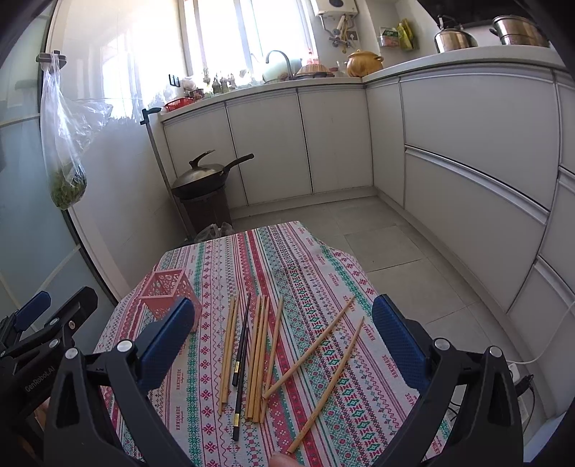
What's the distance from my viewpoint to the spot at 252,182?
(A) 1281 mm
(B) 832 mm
(A)
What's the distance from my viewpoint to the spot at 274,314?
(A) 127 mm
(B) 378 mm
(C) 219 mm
(B)
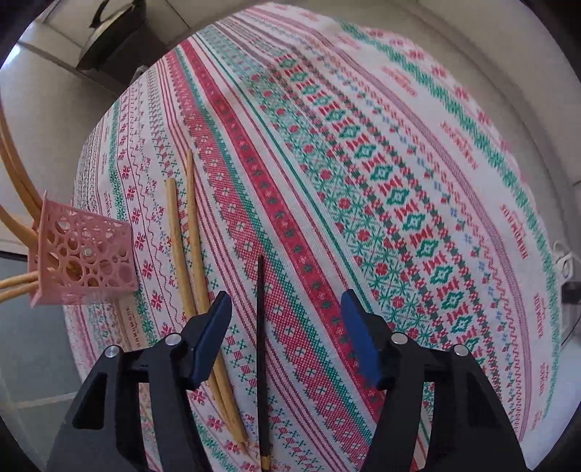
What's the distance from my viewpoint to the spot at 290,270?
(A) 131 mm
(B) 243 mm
(A)
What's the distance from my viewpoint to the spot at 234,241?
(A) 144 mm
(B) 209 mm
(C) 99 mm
(A)
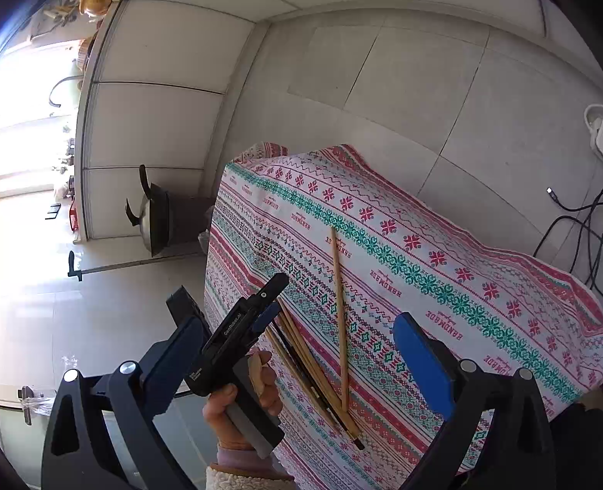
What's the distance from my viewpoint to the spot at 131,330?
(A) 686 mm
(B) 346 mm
(A)
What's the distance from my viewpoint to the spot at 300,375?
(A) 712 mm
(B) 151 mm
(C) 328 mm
(C)
